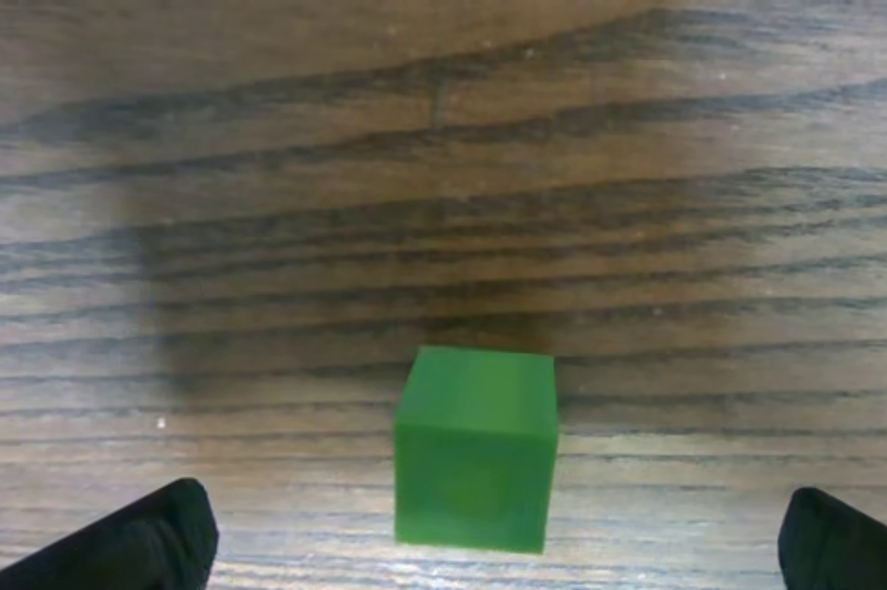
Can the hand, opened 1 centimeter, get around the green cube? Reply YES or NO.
NO

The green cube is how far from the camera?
Approx. 9.3 centimeters

